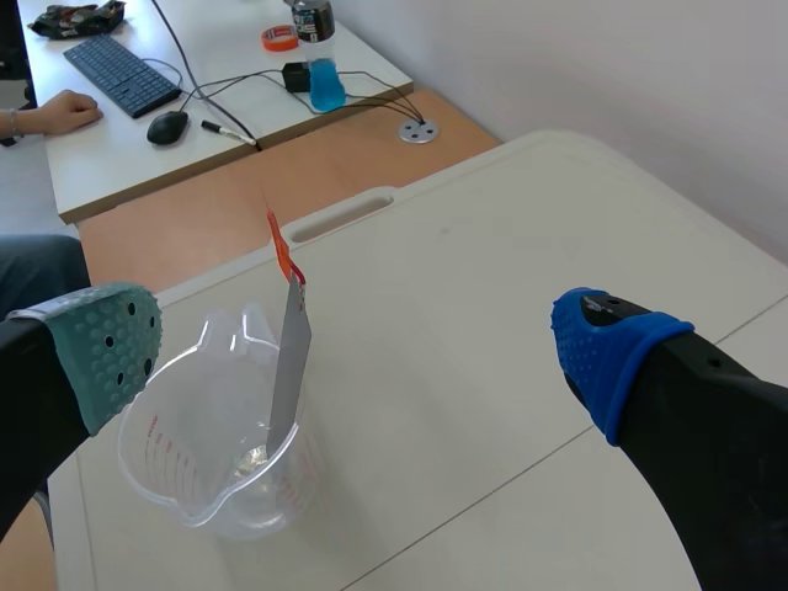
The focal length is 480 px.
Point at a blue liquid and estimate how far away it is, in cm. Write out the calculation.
Location: (326, 91)
Opposite edges: (326, 59), (328, 109)
Apparent size = sqrt((328 - 326)**2 + (109 - 59)**2) = 50 px
Real size ~ 8.9 cm
Depth = focal length * real size / apparent size = 480 * 8.9 / 50 = 85.4 cm
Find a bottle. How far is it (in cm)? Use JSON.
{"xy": [318, 40], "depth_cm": 82.7}
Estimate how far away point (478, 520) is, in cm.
28.4
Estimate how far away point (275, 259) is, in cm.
41.5
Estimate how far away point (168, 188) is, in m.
0.829
